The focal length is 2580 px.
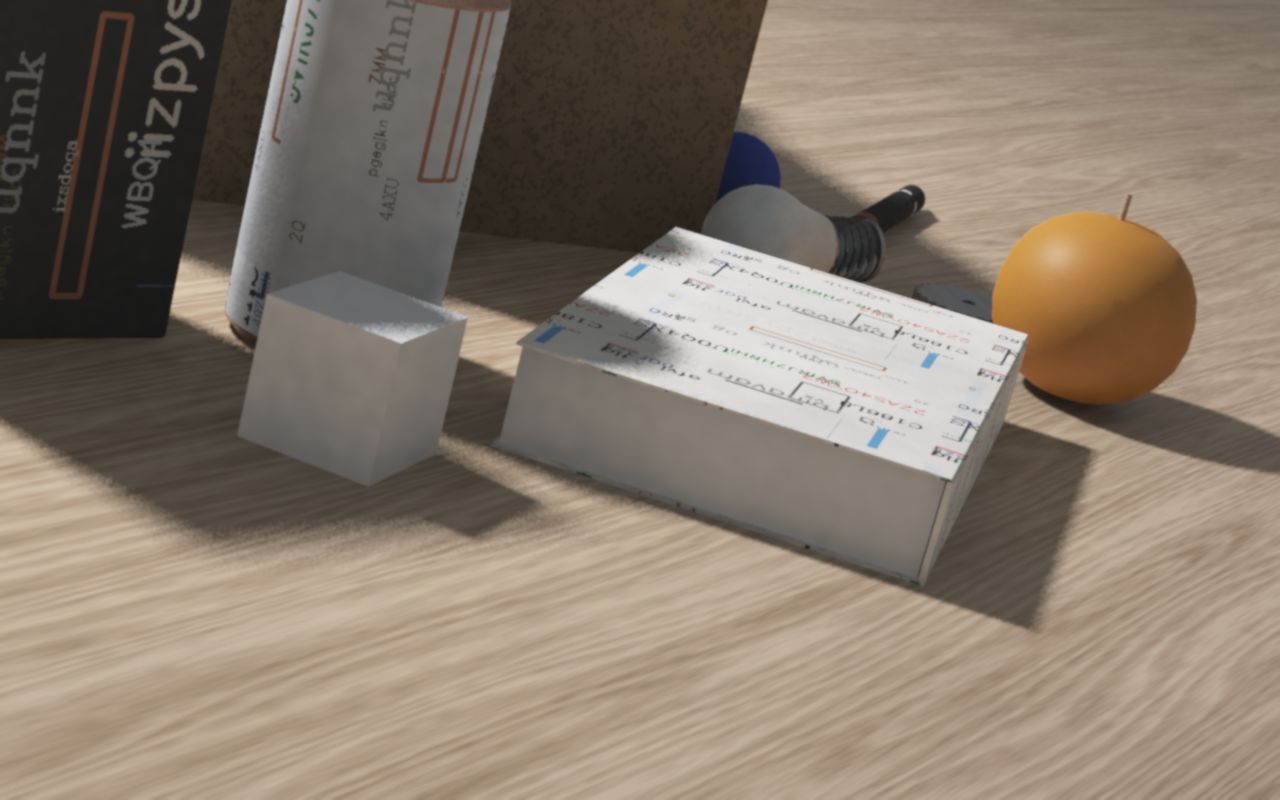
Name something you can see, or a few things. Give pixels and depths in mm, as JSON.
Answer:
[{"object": "book", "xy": [769, 399], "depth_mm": 756}, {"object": "bulb", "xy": [797, 233], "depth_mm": 969}]

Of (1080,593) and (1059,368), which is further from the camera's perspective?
(1059,368)

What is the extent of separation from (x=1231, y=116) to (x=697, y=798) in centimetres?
130.7

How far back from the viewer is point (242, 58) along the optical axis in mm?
920

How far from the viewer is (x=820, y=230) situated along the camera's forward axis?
98.4 cm

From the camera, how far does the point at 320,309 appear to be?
0.701 metres

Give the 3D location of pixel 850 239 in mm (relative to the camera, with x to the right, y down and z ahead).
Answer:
(82, -62, 998)

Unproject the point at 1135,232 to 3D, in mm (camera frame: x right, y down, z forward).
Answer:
(182, -61, 944)

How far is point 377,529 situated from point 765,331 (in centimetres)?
19.5

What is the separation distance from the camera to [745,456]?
741 millimetres

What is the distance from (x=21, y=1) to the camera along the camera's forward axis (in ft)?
2.309

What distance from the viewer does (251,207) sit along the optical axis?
2.580 feet

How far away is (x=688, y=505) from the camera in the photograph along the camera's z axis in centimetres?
74.8

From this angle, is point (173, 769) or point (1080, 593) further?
point (1080, 593)

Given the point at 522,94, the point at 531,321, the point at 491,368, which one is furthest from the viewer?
the point at 522,94

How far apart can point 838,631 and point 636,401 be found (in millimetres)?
101

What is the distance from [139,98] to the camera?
74.0cm

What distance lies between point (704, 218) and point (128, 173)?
1.075ft
